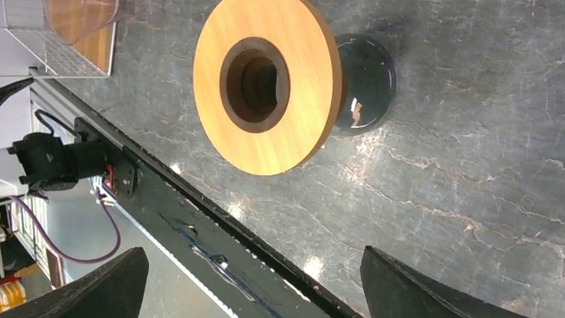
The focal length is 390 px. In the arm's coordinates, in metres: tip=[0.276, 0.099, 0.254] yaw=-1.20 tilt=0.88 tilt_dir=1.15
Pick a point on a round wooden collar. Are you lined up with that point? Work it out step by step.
Round wooden collar: at (269, 81)
Where the gripper would land, going straight down: (440, 164)
Gap right in the picture ≈ -0.087 m
Gap up in the picture ≈ 0.067 m
Picture right, in the arm's axes = (cos(yaw), sin(yaw)) = (cos(-1.20), sin(-1.20)) = (0.362, -0.932)
Picture up, in the arm's axes = (-sin(yaw), cos(yaw)) = (0.932, 0.362)
Move = gap right × picture right + gap up × picture up = -0.087 × (0.362, -0.932) + 0.067 × (0.932, 0.362) = (0.031, 0.105) m
New position = tip + move = (0.276, 0.099) + (0.031, 0.105) = (0.307, 0.204) m
Distance to move = √(0.031² + 0.105²) = 0.109 m
Lined up (within 0.02 m)? 0.109 ≥ 0.02, so no
